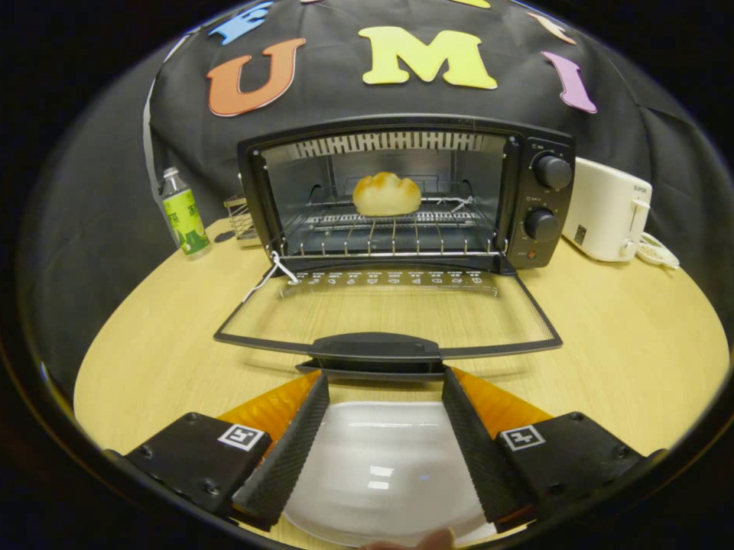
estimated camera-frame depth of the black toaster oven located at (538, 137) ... 5.9 inches
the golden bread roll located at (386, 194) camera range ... 9.5 inches
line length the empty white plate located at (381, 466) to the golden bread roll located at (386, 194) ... 10.4 inches
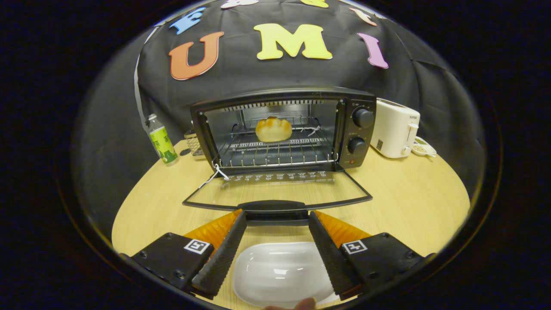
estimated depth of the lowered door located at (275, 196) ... 10.2 inches
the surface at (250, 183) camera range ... 11.7 inches
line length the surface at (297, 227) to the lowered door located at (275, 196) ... 3.3 inches
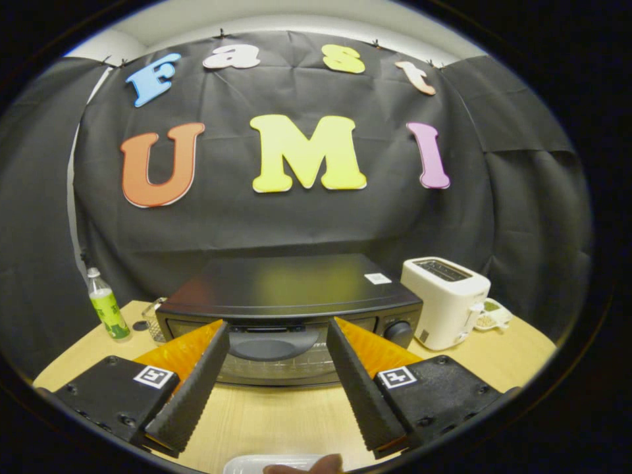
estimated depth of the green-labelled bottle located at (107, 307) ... 10.2 inches
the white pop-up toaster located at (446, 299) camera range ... 12.2 inches
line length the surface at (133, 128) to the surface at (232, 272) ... 28.8 inches
